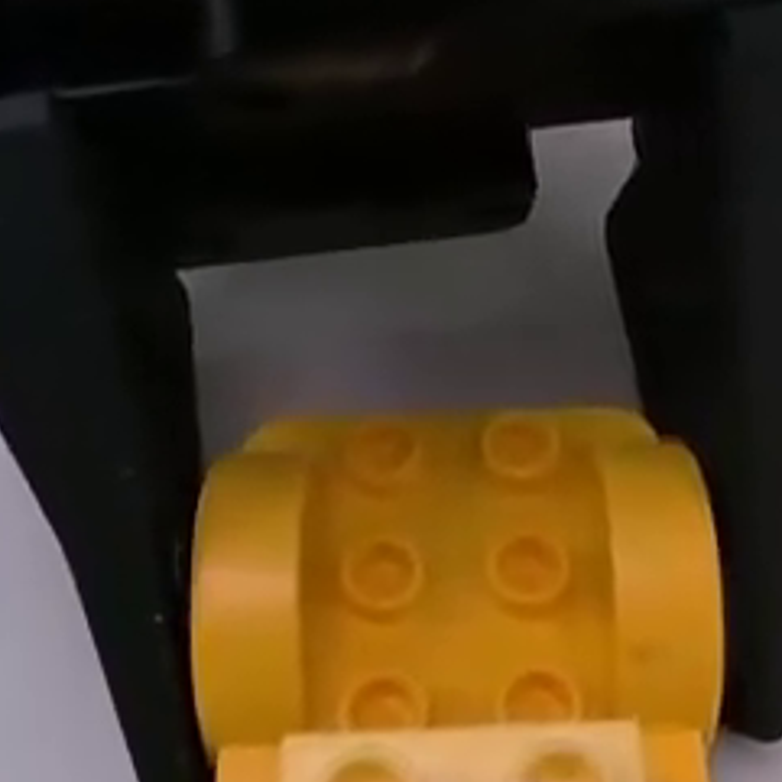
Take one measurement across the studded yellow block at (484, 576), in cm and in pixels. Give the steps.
Physical span ≈ 5.3 cm
Opposite edges: (193, 588), (715, 568)
Span in the image = √((715 - 193)² + (588 - 568)²) = 522 px
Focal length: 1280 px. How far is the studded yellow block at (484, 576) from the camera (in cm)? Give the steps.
Distance from the camera = focal length × physical span / span in the image = 1280 × 5.3 / 522 = 13.0 cm
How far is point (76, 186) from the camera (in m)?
0.120
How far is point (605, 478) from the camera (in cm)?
13.9
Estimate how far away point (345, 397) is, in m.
0.183
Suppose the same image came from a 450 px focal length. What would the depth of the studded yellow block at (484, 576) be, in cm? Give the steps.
Distance from the camera = focal length × physical span / span in the image = 450 × 5.3 / 522 = 4.6 cm
